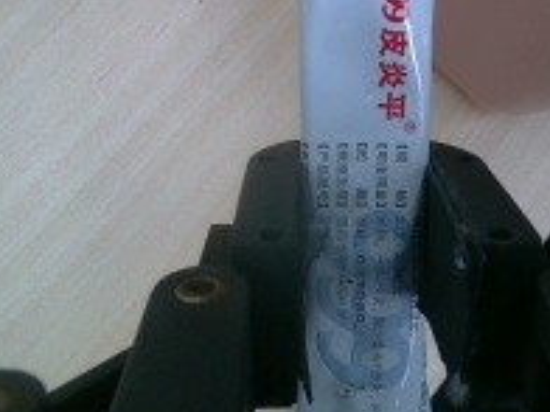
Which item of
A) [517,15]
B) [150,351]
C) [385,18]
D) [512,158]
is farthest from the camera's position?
[512,158]

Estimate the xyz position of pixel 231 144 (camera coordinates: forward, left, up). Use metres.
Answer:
(0.215, 0.015, 0.022)

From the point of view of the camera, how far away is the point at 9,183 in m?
0.203

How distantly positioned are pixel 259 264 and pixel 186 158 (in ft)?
0.462

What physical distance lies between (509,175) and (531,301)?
17.1 centimetres

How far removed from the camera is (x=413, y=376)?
103 mm

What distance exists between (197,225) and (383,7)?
0.452 ft

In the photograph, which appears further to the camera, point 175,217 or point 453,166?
point 175,217

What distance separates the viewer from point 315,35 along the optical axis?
91mm

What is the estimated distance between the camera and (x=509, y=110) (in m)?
0.209

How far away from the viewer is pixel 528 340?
77 mm

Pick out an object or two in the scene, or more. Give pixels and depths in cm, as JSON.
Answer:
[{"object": "tube", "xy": [363, 155], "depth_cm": 9.5}]

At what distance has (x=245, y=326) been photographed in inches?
2.60

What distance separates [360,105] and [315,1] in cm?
1.7

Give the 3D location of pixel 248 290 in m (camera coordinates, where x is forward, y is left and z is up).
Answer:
(0.072, 0.003, -0.010)

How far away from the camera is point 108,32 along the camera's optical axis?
0.206m

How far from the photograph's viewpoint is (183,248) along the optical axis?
0.214 metres

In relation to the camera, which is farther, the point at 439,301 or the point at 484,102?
the point at 484,102
